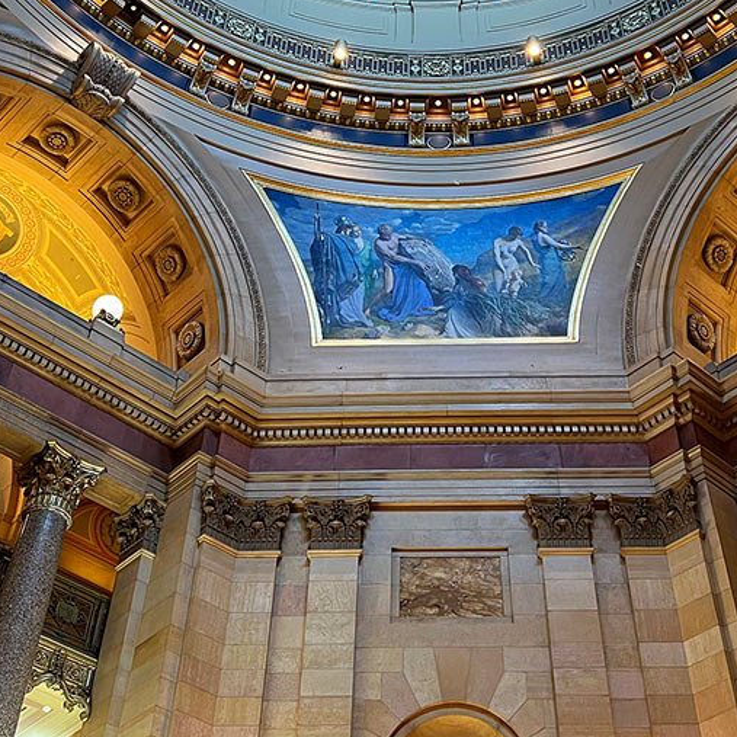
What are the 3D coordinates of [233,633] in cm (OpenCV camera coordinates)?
(-158, 310, 1414)

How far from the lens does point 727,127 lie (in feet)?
57.7

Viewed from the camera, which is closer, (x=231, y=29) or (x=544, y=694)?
(x=544, y=694)

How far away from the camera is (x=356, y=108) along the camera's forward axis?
781 inches

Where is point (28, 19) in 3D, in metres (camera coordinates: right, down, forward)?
(-4.77, -4.90, 16.68)

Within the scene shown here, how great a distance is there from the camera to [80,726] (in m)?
15.4

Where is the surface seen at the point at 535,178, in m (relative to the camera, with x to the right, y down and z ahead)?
(2.69, -3.06, 18.91)

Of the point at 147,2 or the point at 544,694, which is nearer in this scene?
the point at 544,694

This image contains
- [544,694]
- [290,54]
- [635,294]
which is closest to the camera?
[544,694]

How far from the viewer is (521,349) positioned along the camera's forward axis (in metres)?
17.1

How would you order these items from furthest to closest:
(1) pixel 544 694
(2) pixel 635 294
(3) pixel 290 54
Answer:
(3) pixel 290 54 → (2) pixel 635 294 → (1) pixel 544 694

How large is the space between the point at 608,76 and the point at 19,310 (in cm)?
1031

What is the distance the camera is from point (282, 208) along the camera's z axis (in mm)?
18411

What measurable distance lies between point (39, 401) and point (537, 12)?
11.9 meters

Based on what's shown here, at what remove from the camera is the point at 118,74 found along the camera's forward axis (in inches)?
679

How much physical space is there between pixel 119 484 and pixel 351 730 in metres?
4.24

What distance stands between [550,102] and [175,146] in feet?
20.7

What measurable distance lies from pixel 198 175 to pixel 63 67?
2452 mm

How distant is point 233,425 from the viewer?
15743 millimetres

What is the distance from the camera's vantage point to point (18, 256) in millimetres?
17740

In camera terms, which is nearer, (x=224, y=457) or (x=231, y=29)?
(x=224, y=457)

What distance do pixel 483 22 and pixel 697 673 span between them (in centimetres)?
1280

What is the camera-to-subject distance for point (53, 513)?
14051 mm
